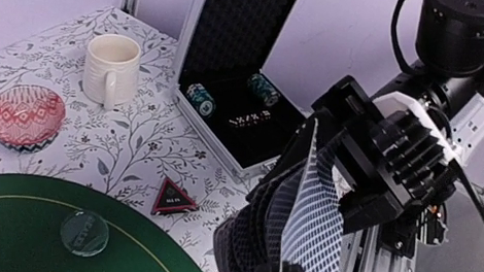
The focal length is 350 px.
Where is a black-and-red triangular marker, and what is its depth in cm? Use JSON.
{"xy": [172, 201], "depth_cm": 44.0}
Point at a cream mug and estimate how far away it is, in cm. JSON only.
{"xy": [110, 80], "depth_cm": 48.5}
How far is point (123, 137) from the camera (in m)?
0.500
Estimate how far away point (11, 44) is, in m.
0.550
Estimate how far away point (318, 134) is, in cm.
21.4
